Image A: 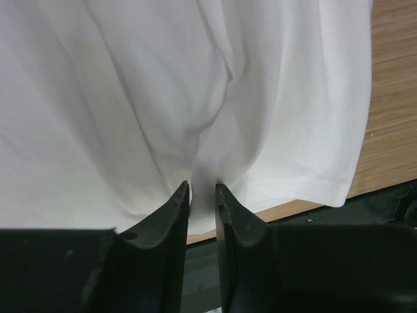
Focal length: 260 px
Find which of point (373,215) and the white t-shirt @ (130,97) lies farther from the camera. point (373,215)
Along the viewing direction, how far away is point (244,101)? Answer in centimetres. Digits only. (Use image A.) 13.4
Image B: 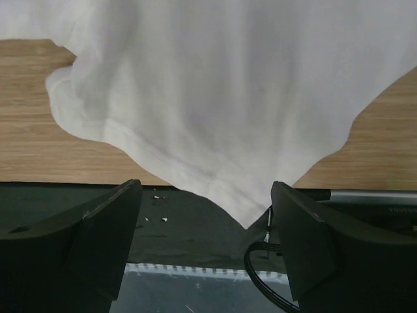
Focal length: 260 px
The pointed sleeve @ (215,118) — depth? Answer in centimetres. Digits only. 16.3
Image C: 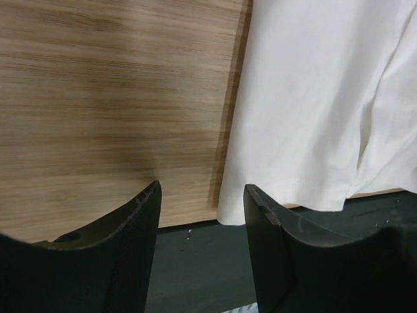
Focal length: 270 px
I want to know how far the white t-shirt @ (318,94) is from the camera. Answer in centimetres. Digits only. 15.7
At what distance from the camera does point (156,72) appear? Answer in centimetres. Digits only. 12.4
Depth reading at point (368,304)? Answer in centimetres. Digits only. 4.3
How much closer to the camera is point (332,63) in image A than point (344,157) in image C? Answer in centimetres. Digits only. 4.5
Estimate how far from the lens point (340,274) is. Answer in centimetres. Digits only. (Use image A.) 3.1
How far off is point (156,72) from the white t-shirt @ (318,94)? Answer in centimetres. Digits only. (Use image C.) 9.5
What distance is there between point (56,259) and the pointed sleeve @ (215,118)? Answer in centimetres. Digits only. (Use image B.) 11.7
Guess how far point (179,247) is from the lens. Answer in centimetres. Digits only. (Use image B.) 25.0
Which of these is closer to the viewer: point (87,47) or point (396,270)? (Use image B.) point (396,270)
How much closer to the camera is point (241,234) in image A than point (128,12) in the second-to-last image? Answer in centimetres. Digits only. 5.5
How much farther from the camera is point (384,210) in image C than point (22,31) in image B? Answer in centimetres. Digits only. 12.4
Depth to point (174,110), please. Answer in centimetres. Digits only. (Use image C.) 13.6
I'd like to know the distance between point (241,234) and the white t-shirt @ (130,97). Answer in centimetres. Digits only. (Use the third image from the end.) 8.9
